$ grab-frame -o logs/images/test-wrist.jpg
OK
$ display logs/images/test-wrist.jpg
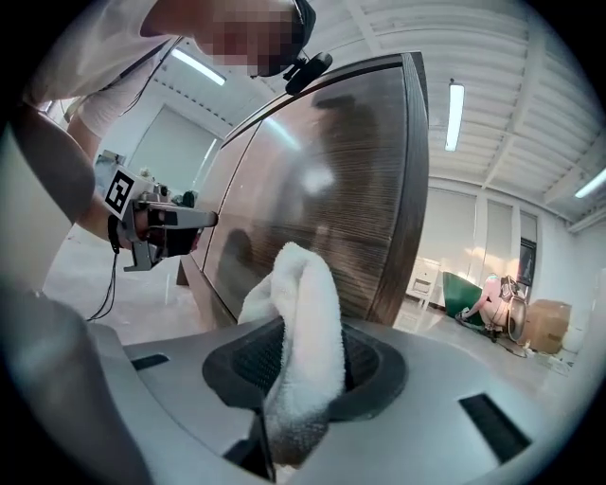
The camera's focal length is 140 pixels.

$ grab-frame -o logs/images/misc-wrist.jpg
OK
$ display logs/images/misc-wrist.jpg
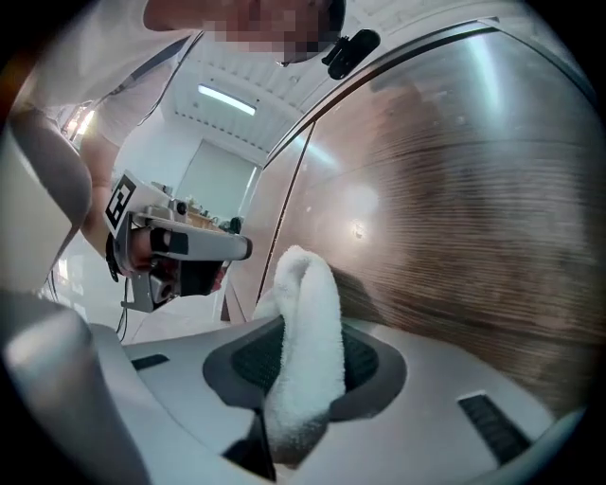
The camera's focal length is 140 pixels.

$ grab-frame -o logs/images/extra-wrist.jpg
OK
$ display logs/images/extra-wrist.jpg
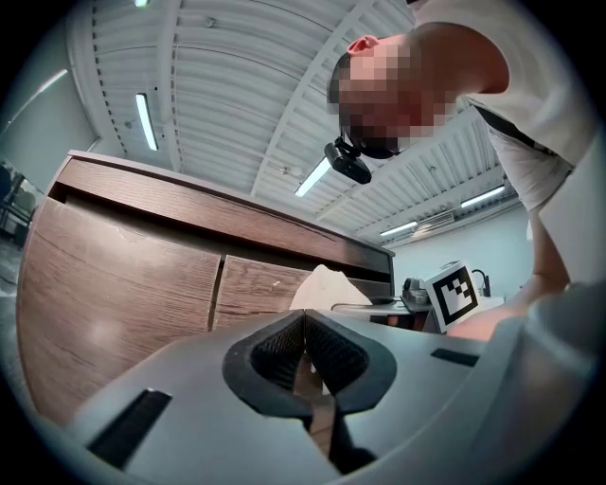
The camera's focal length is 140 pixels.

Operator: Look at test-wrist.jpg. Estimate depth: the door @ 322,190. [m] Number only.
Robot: 0.137
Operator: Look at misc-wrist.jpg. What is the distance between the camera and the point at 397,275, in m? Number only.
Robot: 0.078
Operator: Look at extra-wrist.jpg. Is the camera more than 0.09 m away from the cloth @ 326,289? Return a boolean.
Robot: True
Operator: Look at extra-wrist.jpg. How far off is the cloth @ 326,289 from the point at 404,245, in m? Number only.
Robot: 5.717
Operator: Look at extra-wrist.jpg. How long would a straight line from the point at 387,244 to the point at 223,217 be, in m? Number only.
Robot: 5.952
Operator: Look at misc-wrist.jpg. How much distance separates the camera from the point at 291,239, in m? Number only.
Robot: 0.202
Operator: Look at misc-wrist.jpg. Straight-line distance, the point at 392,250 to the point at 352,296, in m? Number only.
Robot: 0.044
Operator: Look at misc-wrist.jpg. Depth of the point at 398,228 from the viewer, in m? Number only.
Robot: 0.083
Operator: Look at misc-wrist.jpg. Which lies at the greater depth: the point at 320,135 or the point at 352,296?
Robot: point at 320,135
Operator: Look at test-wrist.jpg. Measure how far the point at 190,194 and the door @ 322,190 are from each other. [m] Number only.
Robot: 4.397
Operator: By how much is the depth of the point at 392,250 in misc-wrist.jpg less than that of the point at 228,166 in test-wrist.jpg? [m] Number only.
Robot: 0.288
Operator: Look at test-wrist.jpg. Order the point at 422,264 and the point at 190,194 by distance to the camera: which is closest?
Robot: point at 422,264
